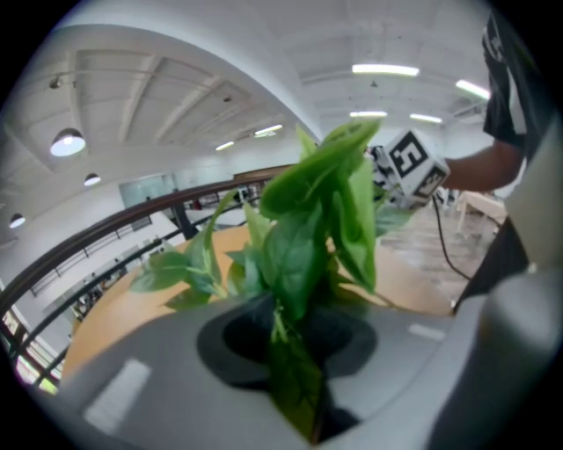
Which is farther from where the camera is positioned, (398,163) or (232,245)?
(232,245)

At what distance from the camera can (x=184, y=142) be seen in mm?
3896

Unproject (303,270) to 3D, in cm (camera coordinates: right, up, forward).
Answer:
(1.5, -3.2, 9.0)

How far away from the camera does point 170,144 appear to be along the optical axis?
3.510 metres

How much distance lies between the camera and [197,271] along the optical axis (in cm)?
10.5

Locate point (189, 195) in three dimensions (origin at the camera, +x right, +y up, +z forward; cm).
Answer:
(-58.1, 18.2, 71.5)

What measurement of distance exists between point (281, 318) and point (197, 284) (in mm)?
83

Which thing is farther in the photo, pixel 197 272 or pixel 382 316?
pixel 197 272

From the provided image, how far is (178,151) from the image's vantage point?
3.832 meters

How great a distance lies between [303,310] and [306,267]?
3.3cm

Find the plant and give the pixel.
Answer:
[307, 229]

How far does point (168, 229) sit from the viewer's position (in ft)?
9.012

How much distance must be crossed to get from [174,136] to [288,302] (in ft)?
19.326

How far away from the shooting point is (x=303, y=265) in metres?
0.090

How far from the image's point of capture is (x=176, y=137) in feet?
11.275

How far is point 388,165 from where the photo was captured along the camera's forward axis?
6.80 inches

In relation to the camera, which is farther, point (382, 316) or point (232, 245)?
point (232, 245)

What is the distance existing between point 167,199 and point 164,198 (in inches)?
0.90
